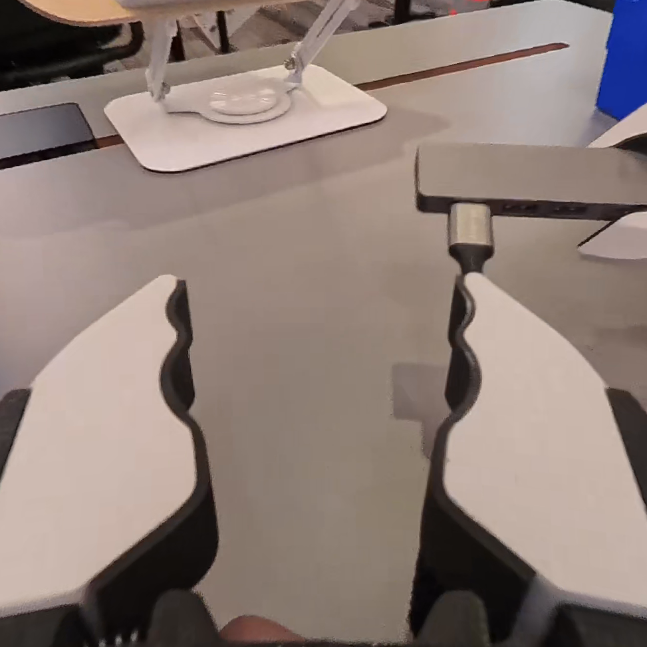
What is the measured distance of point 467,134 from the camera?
1.483ft

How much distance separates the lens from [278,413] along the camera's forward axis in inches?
9.66

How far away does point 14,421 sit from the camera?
83mm

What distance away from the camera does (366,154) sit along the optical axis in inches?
16.93

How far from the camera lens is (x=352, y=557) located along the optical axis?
0.649 ft

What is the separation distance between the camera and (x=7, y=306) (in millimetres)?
301

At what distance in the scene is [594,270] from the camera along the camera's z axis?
31.8 cm
